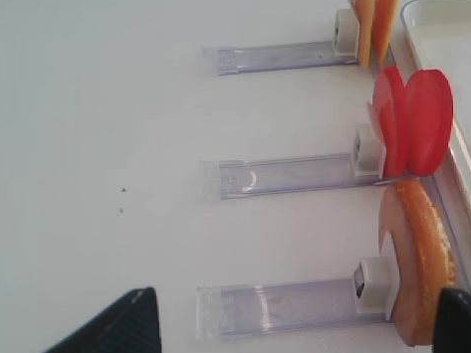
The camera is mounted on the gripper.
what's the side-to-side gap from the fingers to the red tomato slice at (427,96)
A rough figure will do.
Roughly 0.10 metres to the right.
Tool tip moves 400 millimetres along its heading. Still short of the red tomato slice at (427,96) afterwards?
no
